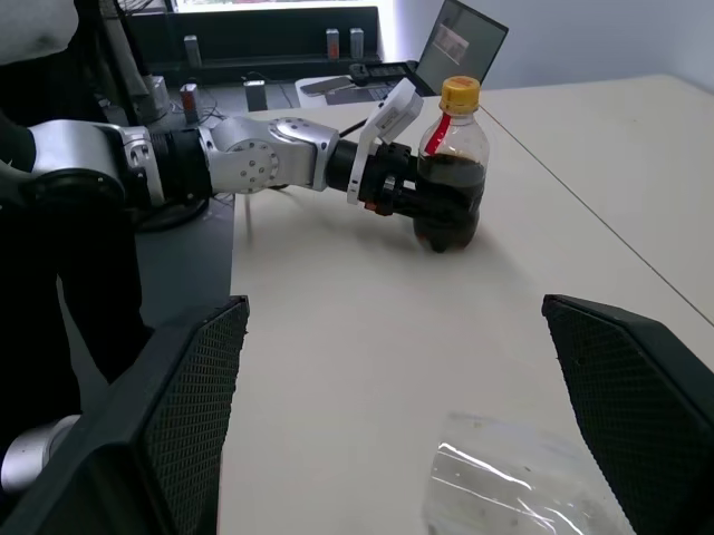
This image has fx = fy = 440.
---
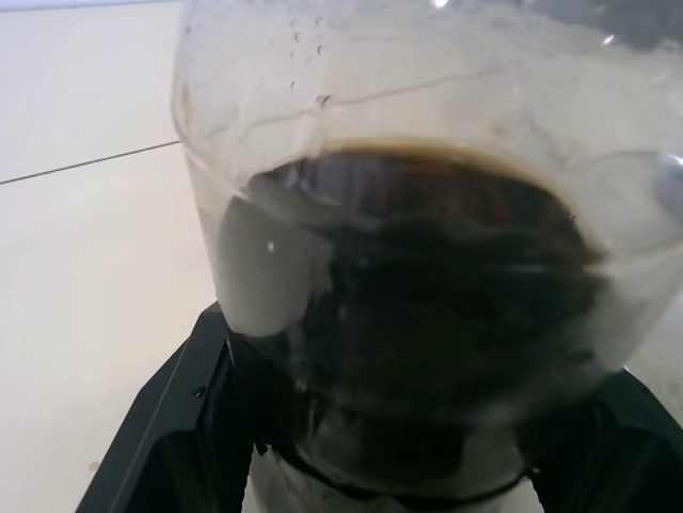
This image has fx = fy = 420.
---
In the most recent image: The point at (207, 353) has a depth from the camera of 69 mm.
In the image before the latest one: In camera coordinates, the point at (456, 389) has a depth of 312 mm.
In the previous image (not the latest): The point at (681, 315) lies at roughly 356 mm from the camera.
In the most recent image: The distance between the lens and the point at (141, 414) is 62 mm.
